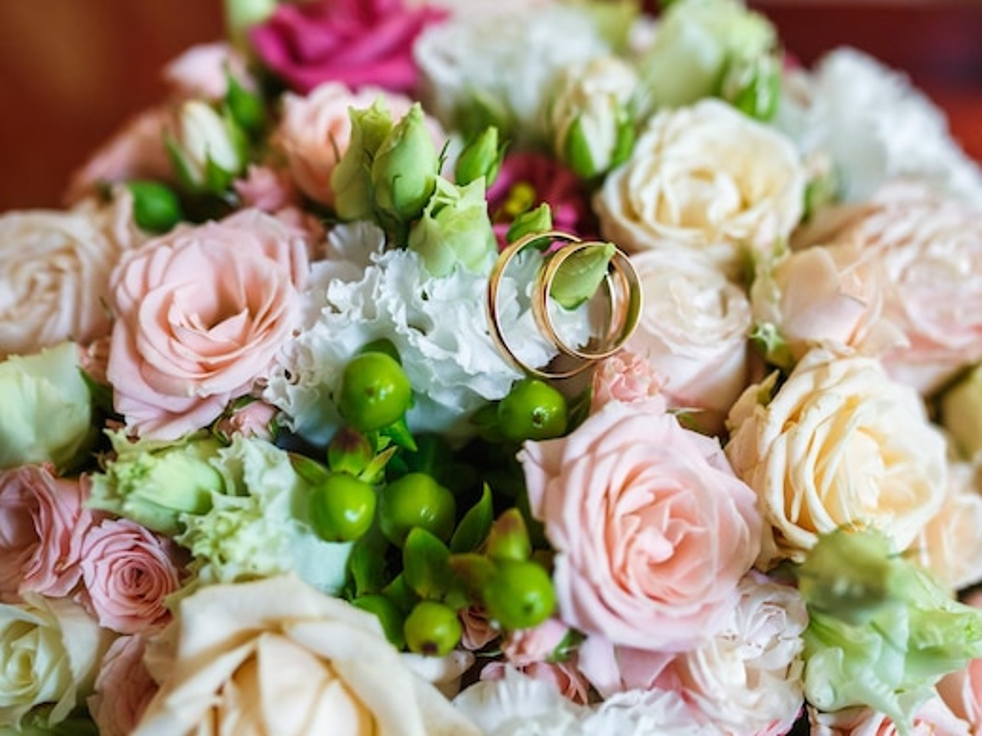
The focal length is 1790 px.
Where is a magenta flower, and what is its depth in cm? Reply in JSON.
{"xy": [346, 34], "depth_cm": 35.3}
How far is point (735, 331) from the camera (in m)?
0.30
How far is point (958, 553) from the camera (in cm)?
31.0
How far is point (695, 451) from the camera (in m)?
0.27
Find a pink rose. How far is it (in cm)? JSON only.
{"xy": [643, 527], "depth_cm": 26.6}
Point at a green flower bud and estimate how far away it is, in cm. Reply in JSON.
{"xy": [157, 480], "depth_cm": 26.7}
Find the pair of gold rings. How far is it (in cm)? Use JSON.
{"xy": [542, 304], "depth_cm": 27.7}
